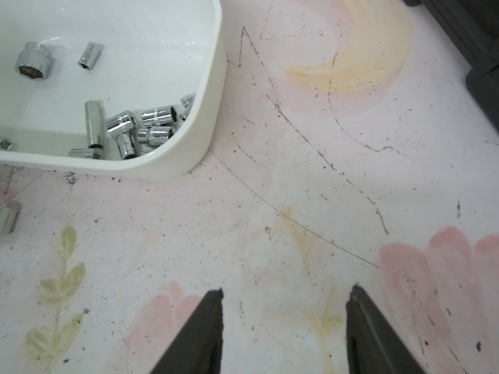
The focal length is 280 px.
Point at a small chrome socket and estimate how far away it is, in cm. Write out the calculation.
Position in the image: (33, 62)
Edges: (29, 78), (39, 43)
Span in the image = √((39 - 29)² + (78 - 43)²) = 36 px
Actual span ≈ 3.6 cm
Depth = focal length × actual span / span in the image = 280 × 3.6 / 36 = 28.0 cm
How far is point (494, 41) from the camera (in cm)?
21.6
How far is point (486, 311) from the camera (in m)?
0.189
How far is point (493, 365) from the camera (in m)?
0.178
